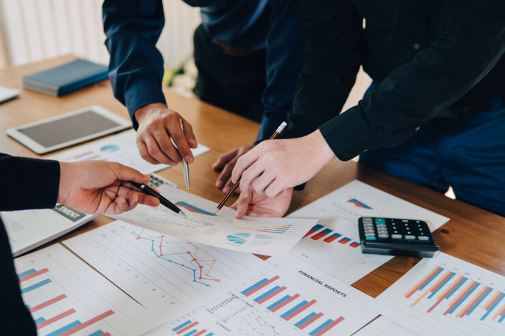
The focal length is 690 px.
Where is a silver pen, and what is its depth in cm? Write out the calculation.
Position in the image: (185, 163)
Opposite edges: (181, 118), (188, 190)
Apparent size = sqrt((188 - 181)^2 + (190 - 118)^2) = 72 px
Real size: about 11.6 cm
Depth = focal length * real size / apparent size = 690 * 11.6 / 72 = 111.2 cm
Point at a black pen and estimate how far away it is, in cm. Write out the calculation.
Position in the image: (157, 196)
Opposite edges: (130, 180), (185, 215)
Apparent size = sqrt((185 - 130)^2 + (215 - 180)^2) = 65 px
Real size: about 9.4 cm
Depth = focal length * real size / apparent size = 690 * 9.4 / 65 = 99.8 cm
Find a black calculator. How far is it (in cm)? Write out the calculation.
Position in the image: (396, 237)
Opposite edges: (359, 231), (438, 247)
Apparent size = sqrt((438 - 359)^2 + (247 - 231)^2) = 81 px
Real size: about 11.2 cm
Depth = focal length * real size / apparent size = 690 * 11.2 / 81 = 95.4 cm
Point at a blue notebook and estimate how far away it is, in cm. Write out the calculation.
Position in the image: (65, 78)
Opposite edges: (22, 85), (106, 69)
Apparent size = sqrt((106 - 22)^2 + (85 - 69)^2) = 86 px
Real size: about 19.0 cm
Depth = focal length * real size / apparent size = 690 * 19.0 / 86 = 152.4 cm
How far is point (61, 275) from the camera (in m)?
0.908
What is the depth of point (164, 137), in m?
1.083
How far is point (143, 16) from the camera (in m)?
1.263
